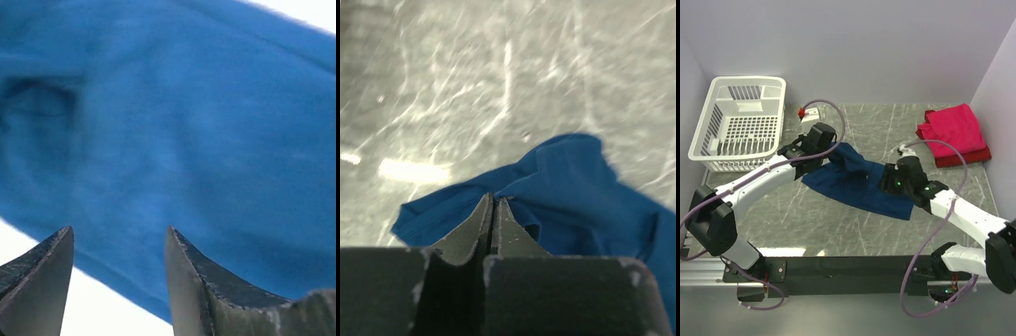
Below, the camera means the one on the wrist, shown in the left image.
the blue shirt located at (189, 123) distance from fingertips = 0.095 meters.
